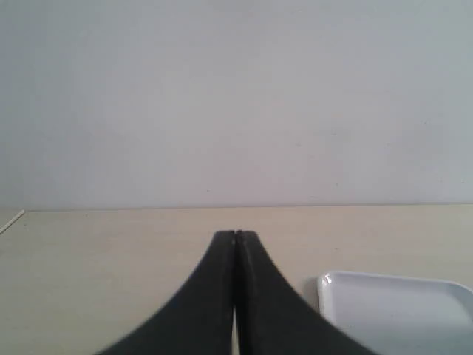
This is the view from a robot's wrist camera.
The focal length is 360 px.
Input: What planar move lines the claw up with the tray near x=392, y=310, no forward motion? Measure in inches.
Output: 7.4 inches to the right, then 9.8 inches down
Input: Would moving the gripper 24 inches in its pointing direction leave it still before the tray near x=392, y=310?
Output: no
